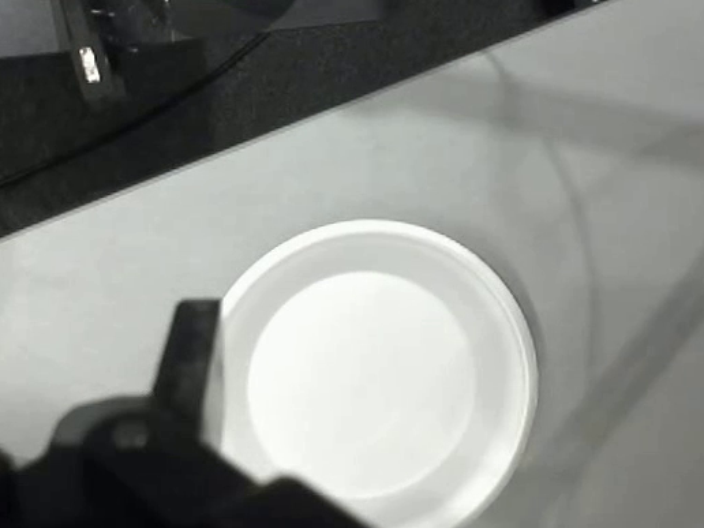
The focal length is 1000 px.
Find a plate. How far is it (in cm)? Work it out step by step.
Position in the image: (378, 340)
Edge pixels: (226, 299), (526, 439)
Size in the image = √((526 - 226)² + (439 - 299)²) = 331 px
True size ≈ 21.7 cm
Depth = focal length · true size / size in the image = 1000 · 21.7 / 331 = 65.6 cm
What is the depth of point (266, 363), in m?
0.653
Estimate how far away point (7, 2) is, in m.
0.564
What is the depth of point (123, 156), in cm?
139.9
